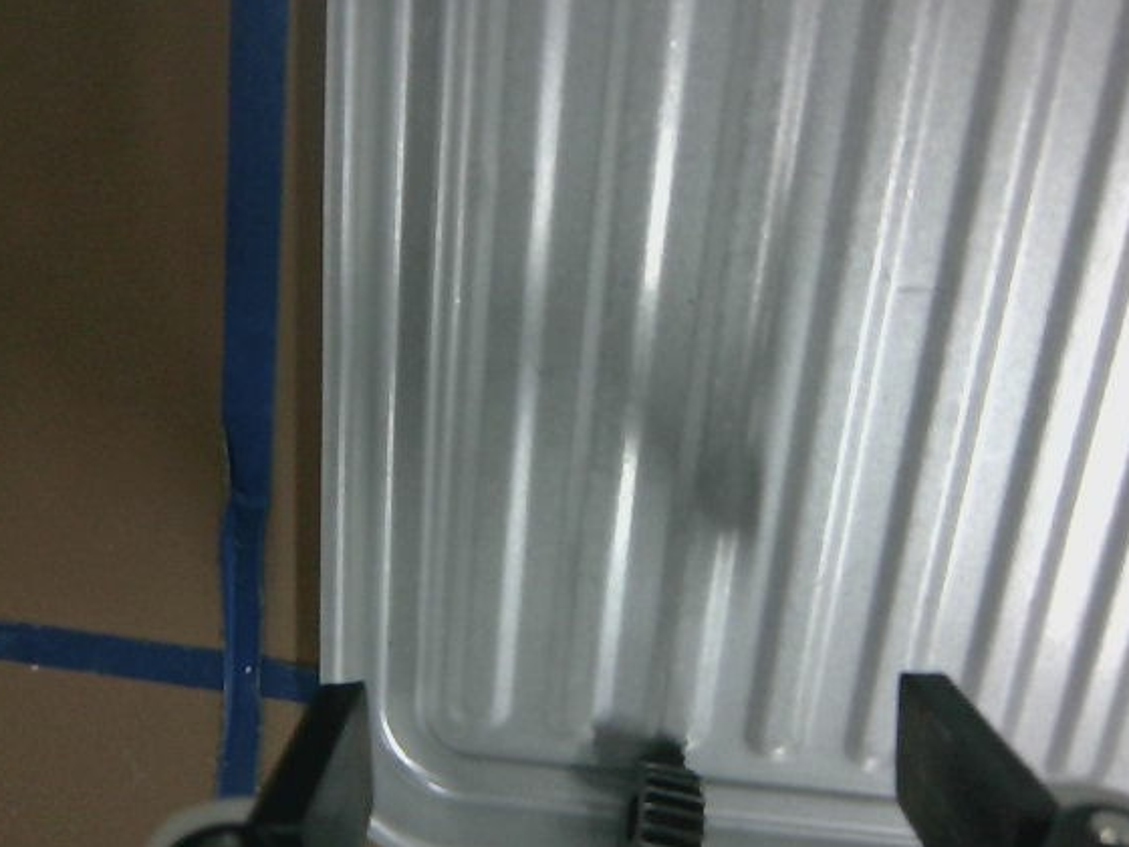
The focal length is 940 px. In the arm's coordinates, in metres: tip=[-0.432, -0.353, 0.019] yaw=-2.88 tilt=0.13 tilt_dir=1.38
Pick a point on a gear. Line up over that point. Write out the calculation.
Gear: pixel (668, 811)
Where the gripper would land: (625, 622)
Error right in the image ≈ 0.008 m
Error up in the image ≈ -0.038 m
Image right, in the arm's axes = (cos(yaw), sin(yaw)) = (cos(-2.88), sin(-2.88)) = (-0.966, -0.259)
Image up, in the arm's axes = (-sin(yaw), cos(yaw)) = (0.259, -0.966)
Move = error right × image right + error up × image up = 0.008 × (-0.966, -0.259) + (-0.038) × (0.259, -0.966) = (-0.018, 0.035) m
Goal = tip + move = (-0.432, -0.353) + (-0.018, 0.035) = (-0.450, -0.318) m
Length of the move = √((-0.018)² + 0.035²) = 0.039 m
Lined up before the move (within 0.02 m)? 0.039 ≥ 0.02, so no
